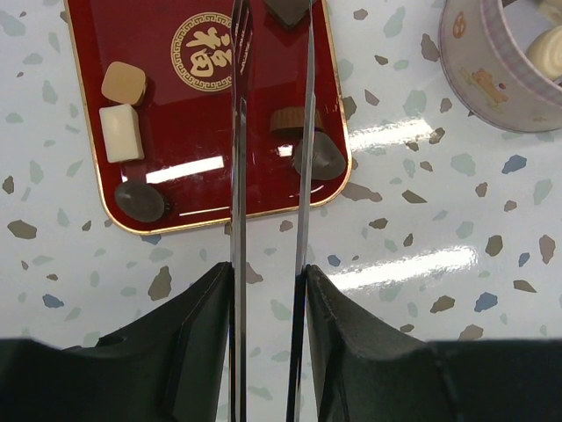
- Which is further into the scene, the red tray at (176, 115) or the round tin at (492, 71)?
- The red tray
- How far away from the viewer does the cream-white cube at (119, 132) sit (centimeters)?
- 22.3 centimeters
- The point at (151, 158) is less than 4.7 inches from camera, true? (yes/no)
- No
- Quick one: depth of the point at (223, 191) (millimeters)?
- 243 millimeters
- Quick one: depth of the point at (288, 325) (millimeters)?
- 248 millimeters
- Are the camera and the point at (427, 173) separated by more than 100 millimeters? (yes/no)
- Yes
